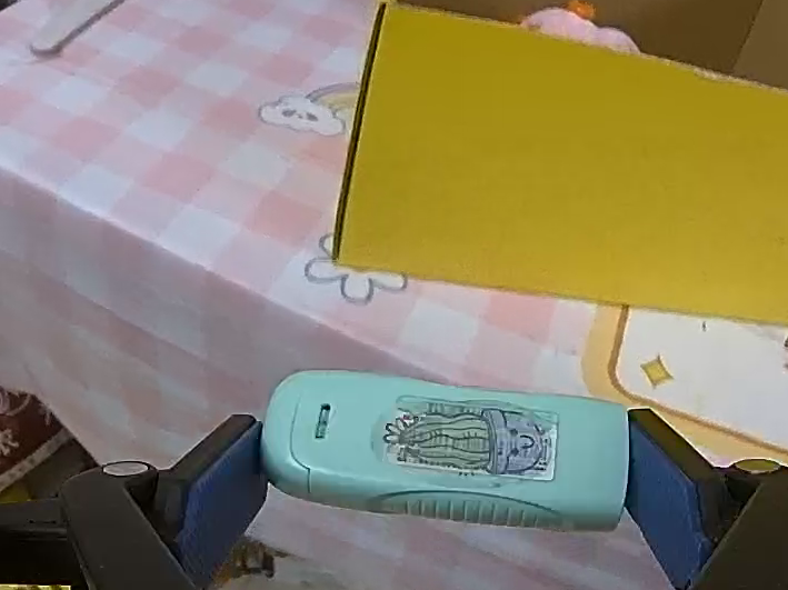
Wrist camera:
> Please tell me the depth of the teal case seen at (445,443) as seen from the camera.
about 13.7 centimeters
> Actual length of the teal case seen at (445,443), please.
about 6.3 centimeters
